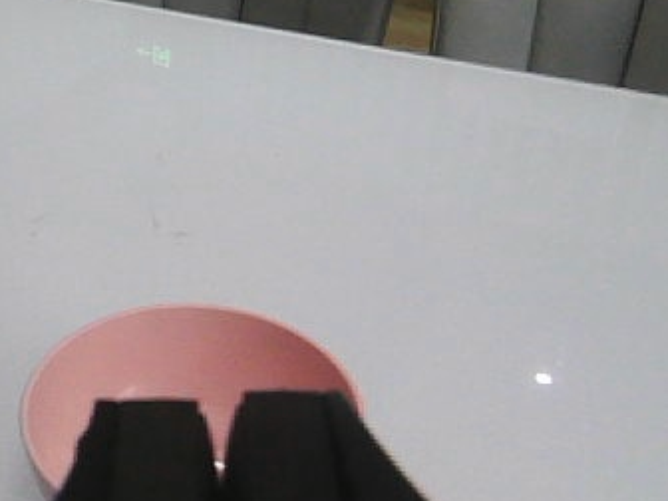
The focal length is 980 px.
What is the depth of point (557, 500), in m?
0.429
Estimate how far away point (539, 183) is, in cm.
68.3
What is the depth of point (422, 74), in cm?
84.9
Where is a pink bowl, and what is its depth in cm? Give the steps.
Location: (205, 354)
Edge pixels: (23, 410), (335, 360)
Apparent size = √((335 - 23)² + (410 - 360)²) = 316 px
Actual size ≈ 13.1 cm
Distance = focal length × actual size / apparent size = 980 × 13.1 / 316 = 40.6 cm
